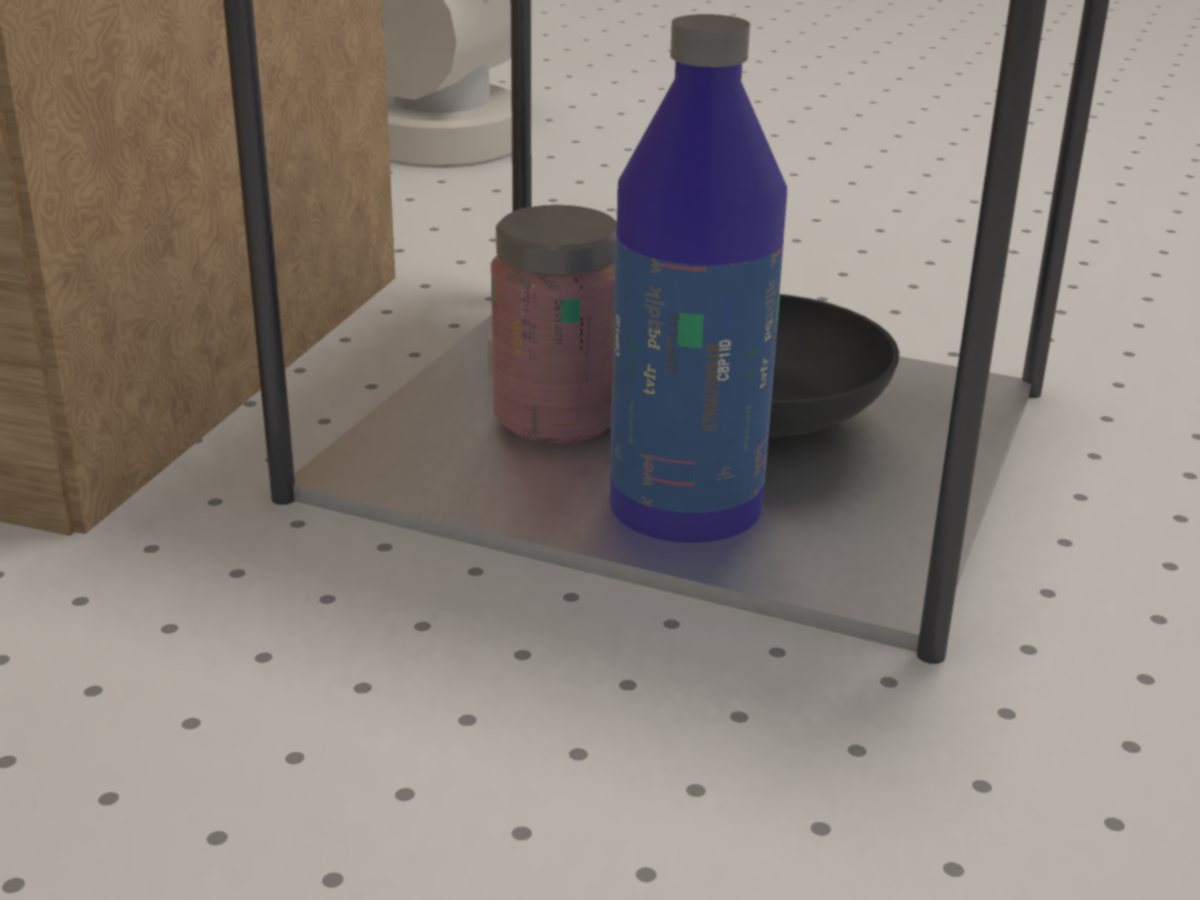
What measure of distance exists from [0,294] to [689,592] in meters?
0.30

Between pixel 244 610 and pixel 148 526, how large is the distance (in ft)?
0.28

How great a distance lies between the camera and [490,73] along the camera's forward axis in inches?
53.59

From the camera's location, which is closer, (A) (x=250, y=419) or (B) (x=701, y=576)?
(B) (x=701, y=576)

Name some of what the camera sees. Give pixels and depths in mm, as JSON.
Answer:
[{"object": "bottle", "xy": [696, 299], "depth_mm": 593}]

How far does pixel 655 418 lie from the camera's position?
62.3 centimetres

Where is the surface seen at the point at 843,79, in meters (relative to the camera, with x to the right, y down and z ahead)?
(0.219, -0.333, 1.365)

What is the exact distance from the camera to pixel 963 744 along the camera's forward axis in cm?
54.4

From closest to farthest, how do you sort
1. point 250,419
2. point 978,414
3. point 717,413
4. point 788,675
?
point 978,414
point 788,675
point 717,413
point 250,419

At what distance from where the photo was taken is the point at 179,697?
560 millimetres

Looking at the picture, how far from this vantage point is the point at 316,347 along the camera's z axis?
2.739 feet

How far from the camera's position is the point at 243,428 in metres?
0.75

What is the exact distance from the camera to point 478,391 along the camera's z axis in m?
0.77

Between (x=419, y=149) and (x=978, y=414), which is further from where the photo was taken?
(x=419, y=149)

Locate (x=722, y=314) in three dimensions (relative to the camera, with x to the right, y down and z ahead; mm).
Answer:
(48, -53, 597)

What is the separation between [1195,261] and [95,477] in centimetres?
69.4

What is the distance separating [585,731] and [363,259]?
41.5 centimetres

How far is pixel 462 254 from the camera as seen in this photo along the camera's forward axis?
964 millimetres
